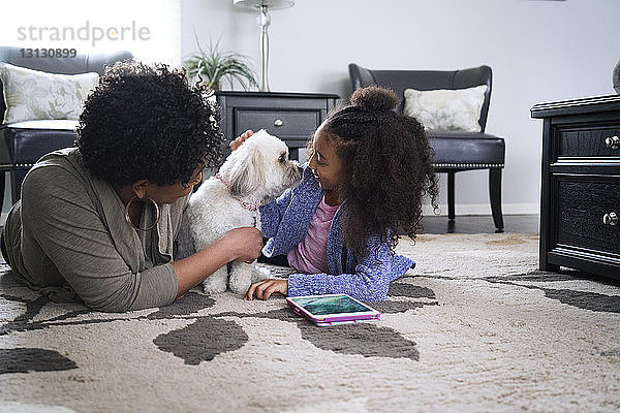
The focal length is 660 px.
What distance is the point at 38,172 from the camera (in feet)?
5.00

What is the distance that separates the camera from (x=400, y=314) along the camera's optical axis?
63.3 inches

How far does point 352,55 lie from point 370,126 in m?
2.87

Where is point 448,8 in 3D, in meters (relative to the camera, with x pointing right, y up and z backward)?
(0.97, 1.39, -4.65)

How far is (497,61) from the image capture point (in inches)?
187

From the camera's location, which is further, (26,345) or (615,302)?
(615,302)

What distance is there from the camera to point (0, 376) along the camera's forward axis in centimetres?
113

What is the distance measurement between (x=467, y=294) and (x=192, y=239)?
2.59 ft

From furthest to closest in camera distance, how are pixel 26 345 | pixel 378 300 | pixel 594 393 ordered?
pixel 378 300 > pixel 26 345 > pixel 594 393

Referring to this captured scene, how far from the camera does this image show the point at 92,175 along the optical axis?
5.02 ft

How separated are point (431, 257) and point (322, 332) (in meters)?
1.26

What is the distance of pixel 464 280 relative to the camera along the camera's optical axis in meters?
2.10

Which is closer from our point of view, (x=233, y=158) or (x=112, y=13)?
(x=233, y=158)

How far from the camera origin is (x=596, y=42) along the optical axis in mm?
4914

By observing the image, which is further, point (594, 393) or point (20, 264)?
point (20, 264)

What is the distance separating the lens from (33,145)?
3.11m

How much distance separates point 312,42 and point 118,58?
4.29ft

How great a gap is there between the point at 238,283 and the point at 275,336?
467 millimetres

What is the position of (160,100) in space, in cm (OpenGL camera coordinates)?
(-33, 23, -145)

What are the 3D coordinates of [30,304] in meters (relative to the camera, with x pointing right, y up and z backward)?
(-0.72, -0.25, -1.72)

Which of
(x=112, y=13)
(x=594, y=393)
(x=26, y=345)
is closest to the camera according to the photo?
(x=594, y=393)

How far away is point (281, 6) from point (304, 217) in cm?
233

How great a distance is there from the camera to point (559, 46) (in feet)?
15.9
